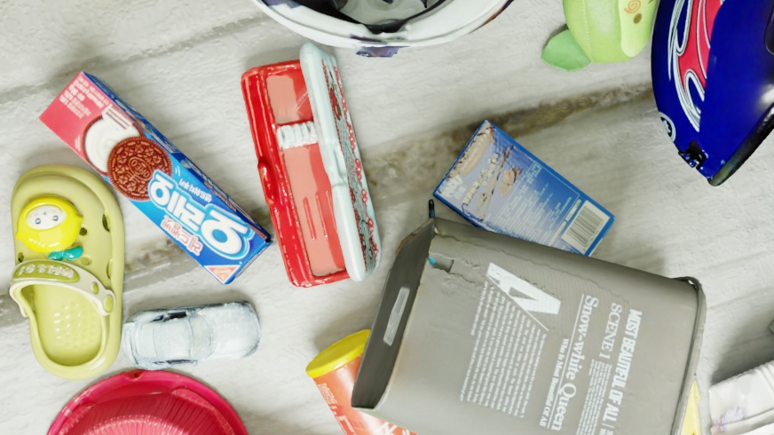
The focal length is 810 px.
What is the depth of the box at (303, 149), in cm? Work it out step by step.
Opposite edges: (304, 44), (361, 281)
Actual size ≈ 21.0 cm
Apparent size = √((361 - 304)² + (281 - 44)²) = 244 px
Distance from the camera = focal length × actual size / apparent size = 810 × 21.0 / 244 = 69.7 cm
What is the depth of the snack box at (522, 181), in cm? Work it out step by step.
Opposite edges: (457, 157), (592, 252)
Actual size ≈ 15.6 cm
Apparent size = √((592 - 457)² + (252 - 157)²) = 165 px
Distance from the camera = focal length × actual size / apparent size = 810 × 15.6 / 165 = 76.6 cm
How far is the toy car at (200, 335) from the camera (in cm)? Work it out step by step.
Opposite edges: (122, 344), (260, 325)
Actual size ≈ 12.6 cm
Apparent size = √((260 - 122)² + (344 - 325)²) = 139 px
Distance from the camera = focal length × actual size / apparent size = 810 × 12.6 / 139 = 73.4 cm
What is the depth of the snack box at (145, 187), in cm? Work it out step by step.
Opposite edges: (61, 91), (249, 263)
Actual size ≈ 22.1 cm
Apparent size = √((249 - 61)² + (263 - 91)²) = 255 px
Distance from the camera = focal length × actual size / apparent size = 810 × 22.1 / 255 = 70.2 cm
